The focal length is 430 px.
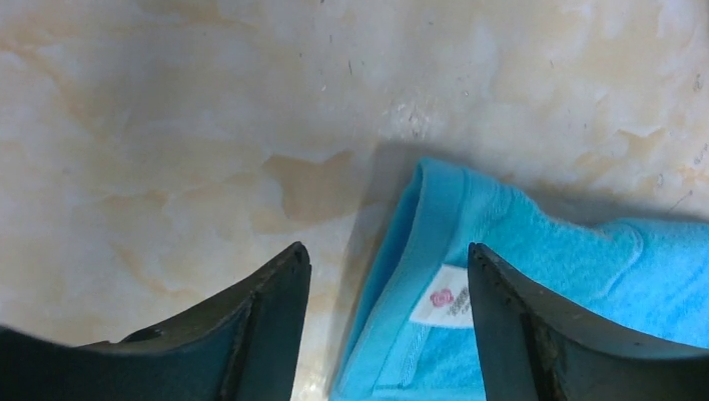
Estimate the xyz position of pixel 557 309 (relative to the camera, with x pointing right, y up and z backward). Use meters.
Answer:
(0.042, -0.023, -0.087)

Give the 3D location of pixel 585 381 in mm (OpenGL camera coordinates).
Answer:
(33, -26, -60)

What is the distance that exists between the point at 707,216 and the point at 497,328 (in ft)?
0.62

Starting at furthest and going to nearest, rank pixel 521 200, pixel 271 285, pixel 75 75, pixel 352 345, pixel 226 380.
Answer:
pixel 352 345, pixel 521 200, pixel 75 75, pixel 271 285, pixel 226 380

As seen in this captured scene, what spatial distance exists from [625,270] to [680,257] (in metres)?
0.04

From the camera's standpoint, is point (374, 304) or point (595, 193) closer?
point (374, 304)

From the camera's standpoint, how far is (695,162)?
199 mm

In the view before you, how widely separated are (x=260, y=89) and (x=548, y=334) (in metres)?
0.11

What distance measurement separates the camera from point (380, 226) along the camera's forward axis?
0.17 m

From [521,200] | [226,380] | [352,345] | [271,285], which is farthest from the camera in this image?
[352,345]

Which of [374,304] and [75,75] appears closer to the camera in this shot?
[75,75]

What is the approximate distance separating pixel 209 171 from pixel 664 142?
19.8 centimetres

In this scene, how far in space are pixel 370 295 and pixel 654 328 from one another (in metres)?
0.17

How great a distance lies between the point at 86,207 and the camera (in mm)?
143

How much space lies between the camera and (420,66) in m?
0.15

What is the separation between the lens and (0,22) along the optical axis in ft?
0.40

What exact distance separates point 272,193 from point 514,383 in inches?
3.89

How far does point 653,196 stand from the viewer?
7.91 inches

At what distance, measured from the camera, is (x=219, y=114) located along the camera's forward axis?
14.2 cm

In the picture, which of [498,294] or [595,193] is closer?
[498,294]

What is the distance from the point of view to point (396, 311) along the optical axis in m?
0.16

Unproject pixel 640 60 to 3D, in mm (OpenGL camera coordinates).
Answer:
(120, 59, -171)

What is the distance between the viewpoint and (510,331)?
0.10 meters
